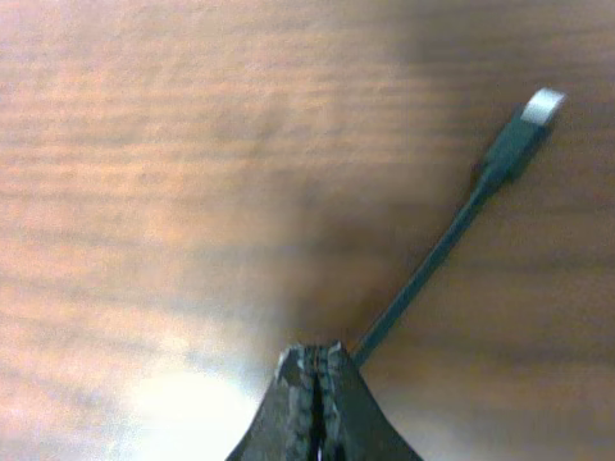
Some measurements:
**Question:** In this picture, how far from the camera is the spot at pixel [236, 441]?
[A] 12 cm
[B] 23 cm
**Answer:** A

**Question:** What's the camera's distance to the spot at pixel [514, 201]?
[A] 22 cm
[B] 12 cm
[C] 7 cm
[D] 4 cm
**Answer:** B

**Question:** Work out how far the spot at pixel [363, 357] is from the spot at pixel [236, 441].
[A] 4 cm
[B] 1 cm
[C] 2 cm
**Answer:** A

**Question:** How far away from the viewer does the spot at pixel [363, 357] sit?
[A] 12 cm
[B] 7 cm
[C] 20 cm
**Answer:** A

**Question:** Range to the spot at pixel [577, 49]?
[A] 45 cm
[B] 13 cm
[C] 30 cm
[D] 19 cm
**Answer:** B

**Question:** From this vantage point, how far off is the spot at pixel [479, 392]?
[A] 25 cm
[B] 12 cm
[C] 17 cm
[D] 8 cm
**Answer:** B

**Question:** What is the distance between the camera and the spot at pixel [301, 259]?
[A] 13 cm
[B] 6 cm
**Answer:** A

